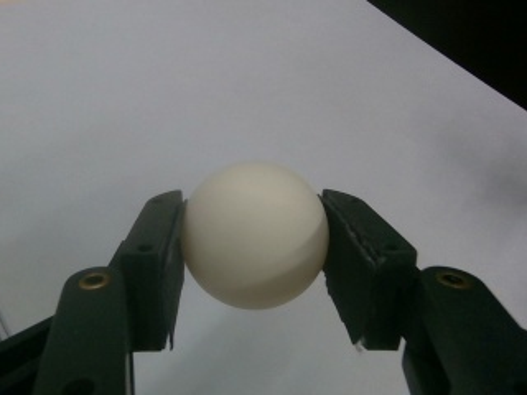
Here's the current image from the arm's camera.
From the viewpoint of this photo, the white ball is 7.1 cm away.
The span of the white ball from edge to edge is 3.5 cm.
